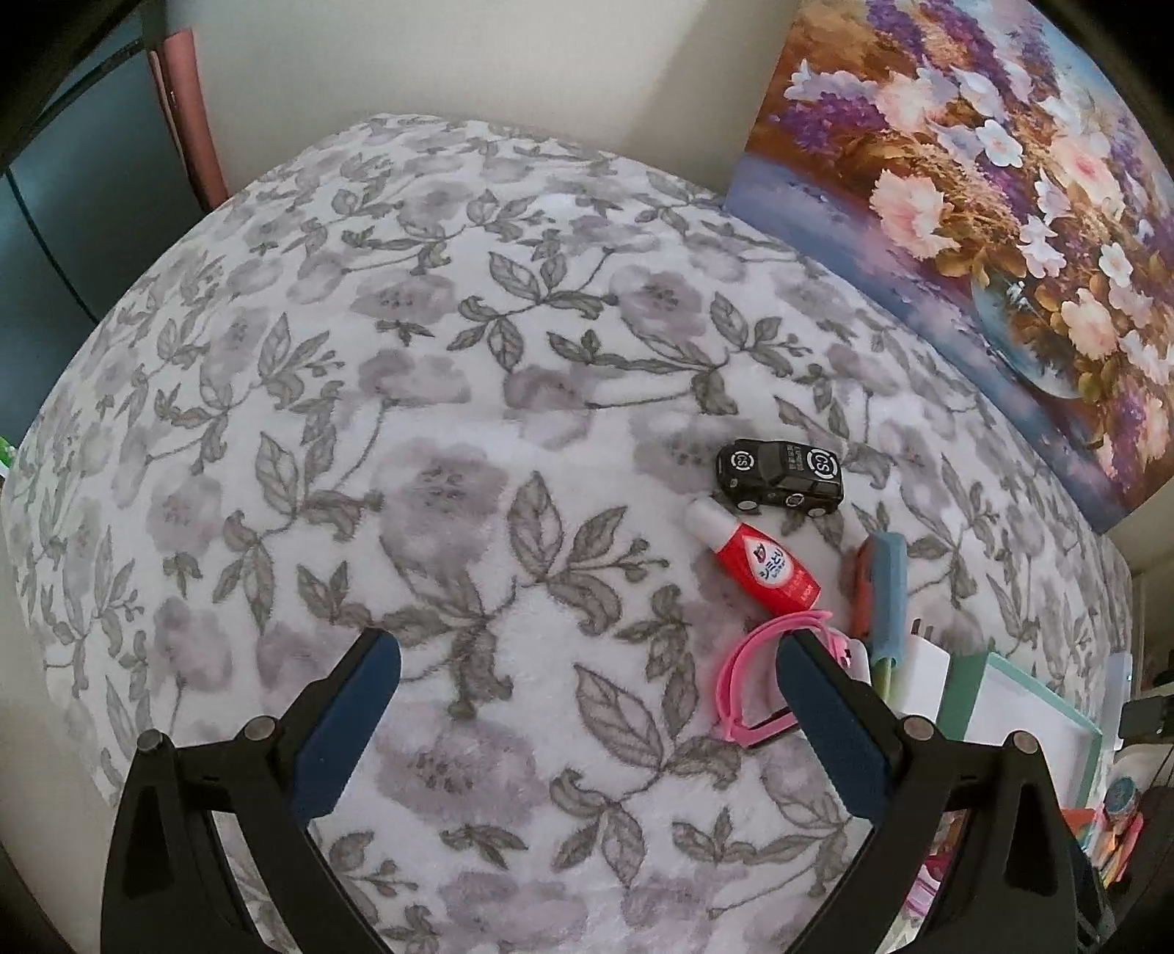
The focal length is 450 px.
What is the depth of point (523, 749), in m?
0.170
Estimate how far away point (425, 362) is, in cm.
23.5
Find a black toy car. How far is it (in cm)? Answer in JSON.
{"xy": [756, 472], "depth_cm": 21.3}
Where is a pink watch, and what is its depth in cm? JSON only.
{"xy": [731, 677], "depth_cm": 17.8}
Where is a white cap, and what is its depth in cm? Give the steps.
Location: (706, 518)
Edge pixels: (688, 506), (730, 538)
Span in pixels = sqrt((730 - 688)**2 + (538 - 506)**2) = 53 px
True span ~ 2.5 cm
Depth = focal length * true span / span in pixels = 450 * 2.5 / 53 = 21.2 cm
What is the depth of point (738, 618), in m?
0.201
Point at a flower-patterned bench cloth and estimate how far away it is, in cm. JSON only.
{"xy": [430, 389], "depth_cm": 22.9}
